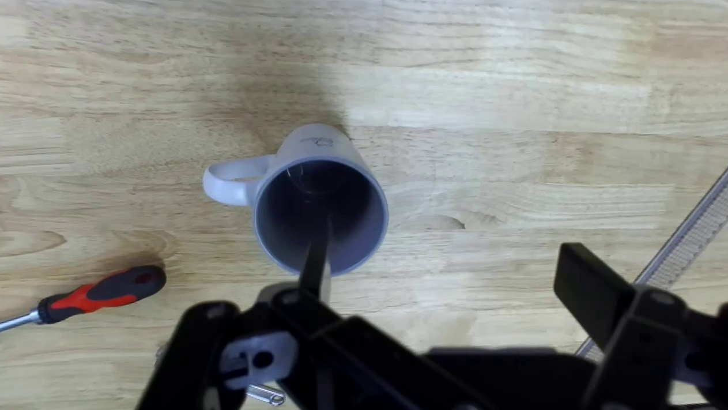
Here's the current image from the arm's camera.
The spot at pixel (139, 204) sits 37.7 centimetres from the camera.
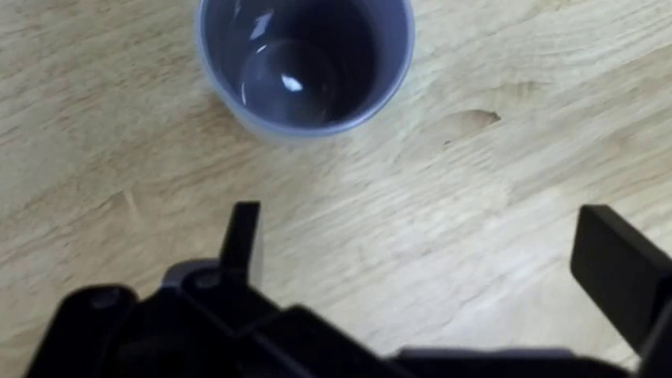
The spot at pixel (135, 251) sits 33.2 centimetres from the camera.
